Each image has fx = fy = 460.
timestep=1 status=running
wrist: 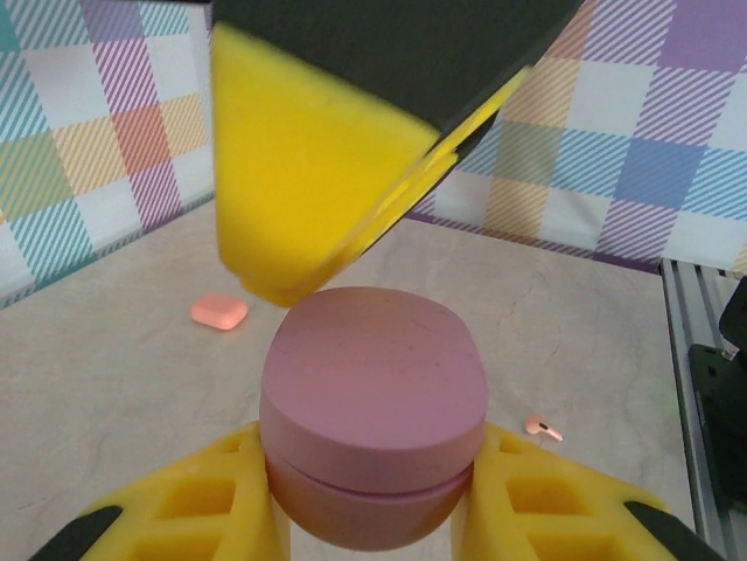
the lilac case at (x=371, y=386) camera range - 0.071 m
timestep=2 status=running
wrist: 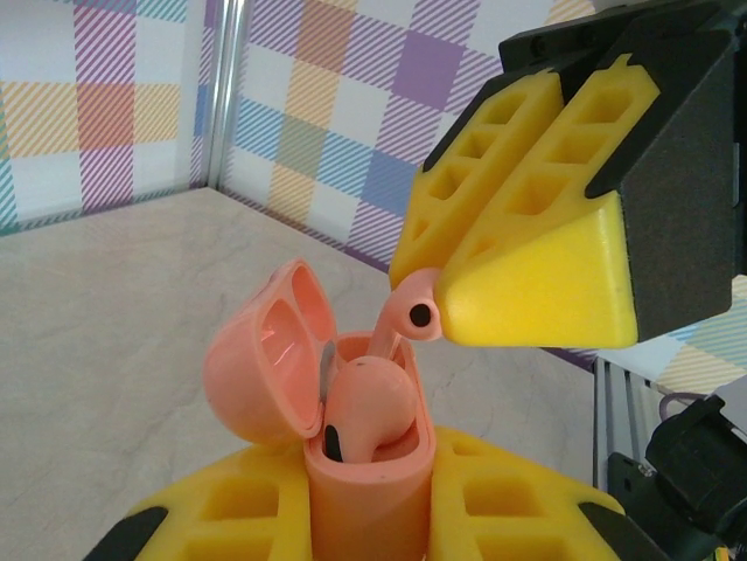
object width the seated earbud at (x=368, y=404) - 0.014 m
